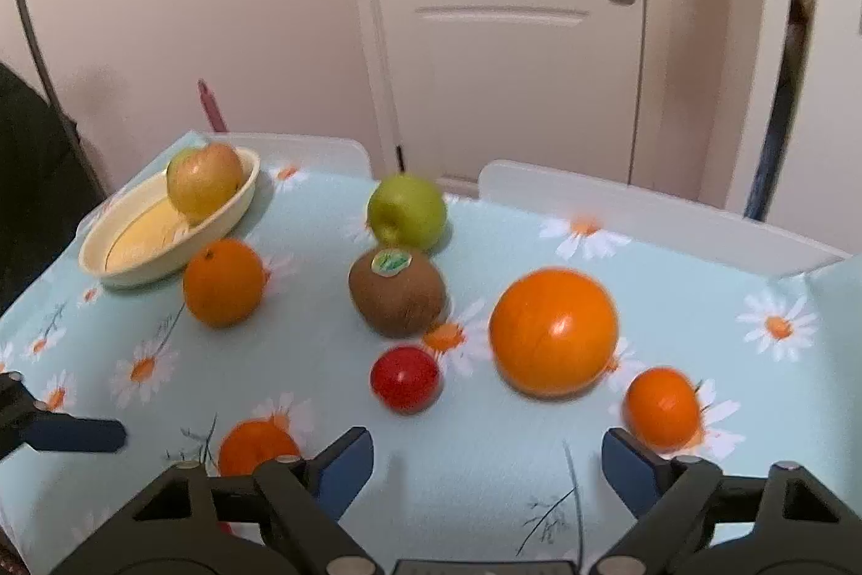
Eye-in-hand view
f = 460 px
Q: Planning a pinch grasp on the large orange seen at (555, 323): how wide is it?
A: 5.8 centimeters or so.
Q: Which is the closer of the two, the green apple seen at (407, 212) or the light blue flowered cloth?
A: The light blue flowered cloth is nearer the lens.
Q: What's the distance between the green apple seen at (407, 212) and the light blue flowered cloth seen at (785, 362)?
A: About 23.9 centimeters.
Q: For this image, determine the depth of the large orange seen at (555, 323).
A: Somewhere near 19.3 centimeters.
